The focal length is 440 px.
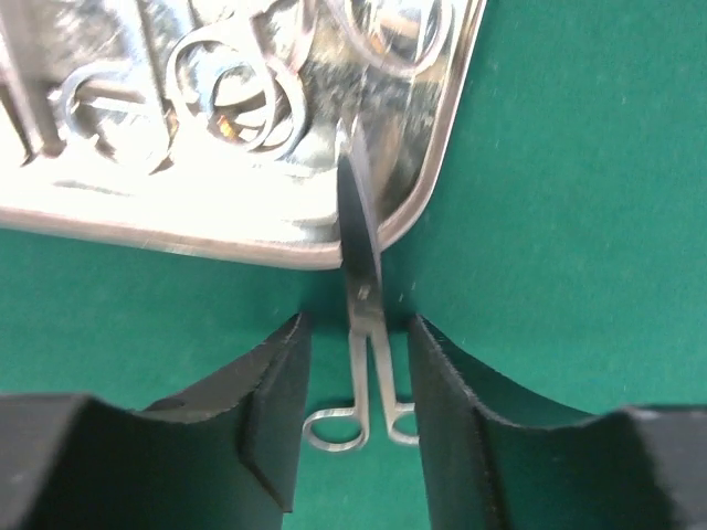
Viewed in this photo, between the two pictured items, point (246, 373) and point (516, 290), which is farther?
point (516, 290)

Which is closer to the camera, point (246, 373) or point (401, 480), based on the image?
point (246, 373)

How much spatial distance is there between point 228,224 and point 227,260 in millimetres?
13

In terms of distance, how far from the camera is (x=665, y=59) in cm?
10.6

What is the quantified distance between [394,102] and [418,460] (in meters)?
0.089

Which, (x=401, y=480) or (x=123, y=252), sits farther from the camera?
(x=401, y=480)

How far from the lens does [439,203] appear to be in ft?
0.414

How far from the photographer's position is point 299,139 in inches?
4.55

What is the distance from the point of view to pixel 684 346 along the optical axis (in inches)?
6.07

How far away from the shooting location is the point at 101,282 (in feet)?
0.460

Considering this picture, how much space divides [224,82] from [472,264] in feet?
0.287

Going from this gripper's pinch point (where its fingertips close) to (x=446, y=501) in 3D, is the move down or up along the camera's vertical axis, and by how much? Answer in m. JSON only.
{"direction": "down", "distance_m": 0.019}

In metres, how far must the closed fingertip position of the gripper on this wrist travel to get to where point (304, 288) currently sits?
0.023

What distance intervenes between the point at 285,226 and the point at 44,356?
10.7 cm

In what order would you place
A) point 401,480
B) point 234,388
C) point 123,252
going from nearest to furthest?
point 234,388 → point 123,252 → point 401,480

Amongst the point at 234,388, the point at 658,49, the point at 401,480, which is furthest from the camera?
the point at 401,480

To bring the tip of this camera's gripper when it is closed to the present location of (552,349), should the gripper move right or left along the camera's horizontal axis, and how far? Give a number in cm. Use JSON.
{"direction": "right", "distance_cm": 7.0}

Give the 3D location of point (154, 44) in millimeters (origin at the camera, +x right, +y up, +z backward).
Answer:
(-51, 55, -104)

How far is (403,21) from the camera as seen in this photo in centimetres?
10.1

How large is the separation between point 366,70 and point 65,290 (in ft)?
0.391

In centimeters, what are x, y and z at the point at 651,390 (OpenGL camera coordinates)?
(11.2, -4.6, -16.6)

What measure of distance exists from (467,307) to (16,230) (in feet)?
0.471

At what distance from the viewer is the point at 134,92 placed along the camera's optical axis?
4.32 inches

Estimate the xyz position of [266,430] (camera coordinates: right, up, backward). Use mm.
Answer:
(-16, -26, -72)

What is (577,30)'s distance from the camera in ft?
0.338

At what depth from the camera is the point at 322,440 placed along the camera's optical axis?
0.182m

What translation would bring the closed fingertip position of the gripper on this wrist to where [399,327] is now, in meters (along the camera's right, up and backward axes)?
(0.014, -0.001, 0.000)
